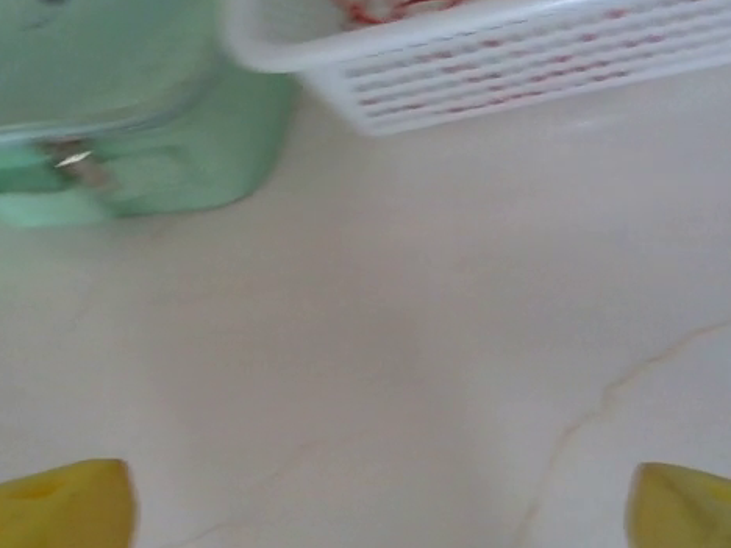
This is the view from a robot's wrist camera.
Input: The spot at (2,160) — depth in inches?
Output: 12.9 inches
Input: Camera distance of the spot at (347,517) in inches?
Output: 10.5 inches
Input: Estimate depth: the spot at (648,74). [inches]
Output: 12.1 inches
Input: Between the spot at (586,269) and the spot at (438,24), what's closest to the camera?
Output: the spot at (438,24)
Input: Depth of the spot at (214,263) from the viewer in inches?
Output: 13.7 inches
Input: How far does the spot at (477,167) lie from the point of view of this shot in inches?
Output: 13.0 inches
